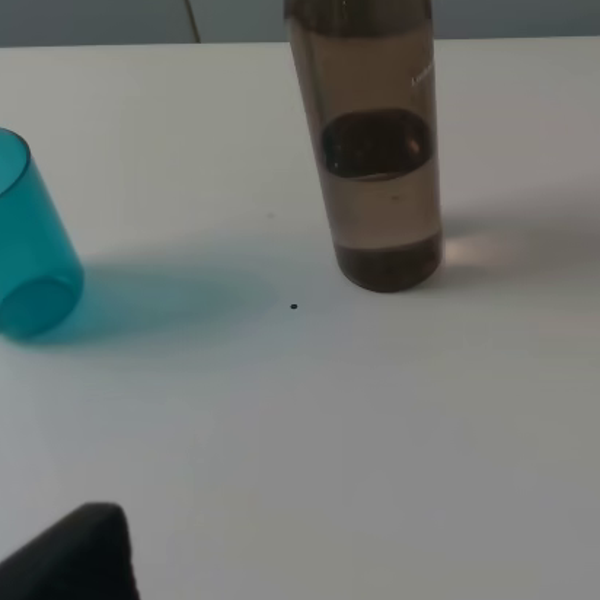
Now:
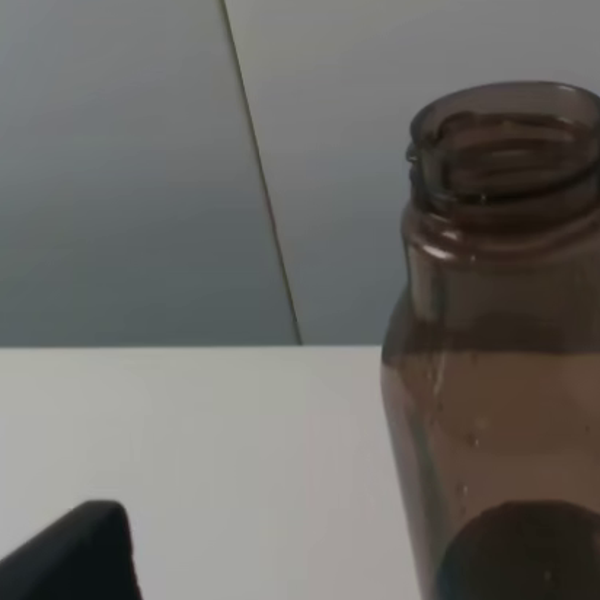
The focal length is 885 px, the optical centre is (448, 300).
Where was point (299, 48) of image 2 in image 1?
out of view
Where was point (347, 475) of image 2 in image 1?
[219, 113]
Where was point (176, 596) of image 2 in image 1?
[115, 184]
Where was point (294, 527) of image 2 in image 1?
[187, 144]
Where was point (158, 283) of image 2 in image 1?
out of view
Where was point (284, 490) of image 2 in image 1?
[176, 123]
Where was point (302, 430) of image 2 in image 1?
[182, 87]
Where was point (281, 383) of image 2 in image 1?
[161, 56]
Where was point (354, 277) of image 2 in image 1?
out of view
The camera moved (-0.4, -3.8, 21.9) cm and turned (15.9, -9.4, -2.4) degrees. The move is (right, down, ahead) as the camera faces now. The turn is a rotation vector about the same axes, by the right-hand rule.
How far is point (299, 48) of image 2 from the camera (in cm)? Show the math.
Same point in image 1: out of view, so can't triangulate
Depth by eye ≈ 53.8 cm
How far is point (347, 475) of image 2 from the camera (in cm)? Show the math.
Same point in image 1: (219, 113)
Lens distortion: small
With the camera's turn undone = (219, 113) rotated by (-15.9, 9.4, 2.4) degrees = (375, 358)
Parallax in y = 358 - 475 = -117 px
Pixels from centre = 358 - 300 = 58 px
Depth = (focal length * move down - pixels from centre * move ahead) / parallax = (885 * (-3.8) - 58 * 21.9) / (-117) = (-3363 - 1270.2) / (-117) = -4633.2 / (-117) = 39.6 cm
